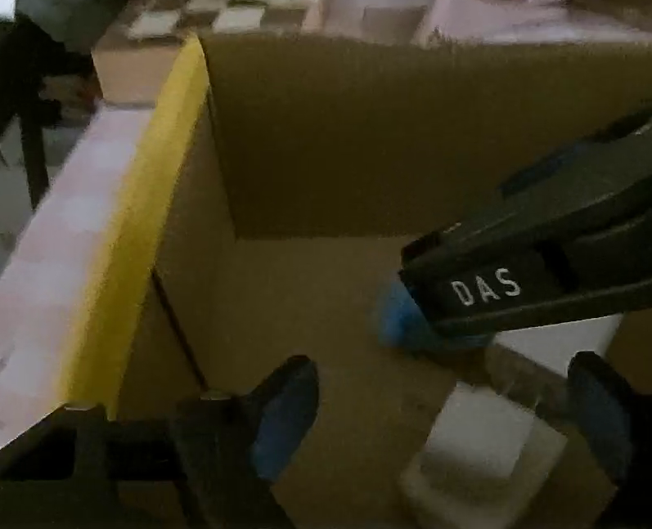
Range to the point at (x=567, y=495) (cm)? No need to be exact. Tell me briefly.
The point at (x=567, y=495) appears at a camera distance of 21 cm.

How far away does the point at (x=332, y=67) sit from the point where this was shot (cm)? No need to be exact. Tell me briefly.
The distance from the camera to the point at (x=332, y=67) is 24 cm.

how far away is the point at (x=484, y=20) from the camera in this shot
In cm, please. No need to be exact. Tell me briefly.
Seen from the camera, the point at (x=484, y=20) lies at a depth of 43 cm.

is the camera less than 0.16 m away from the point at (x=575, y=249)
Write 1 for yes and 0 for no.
1

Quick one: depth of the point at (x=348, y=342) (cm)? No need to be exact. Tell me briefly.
In camera coordinates, the point at (x=348, y=342) has a depth of 28 cm.

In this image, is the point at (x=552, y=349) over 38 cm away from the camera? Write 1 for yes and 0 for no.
0

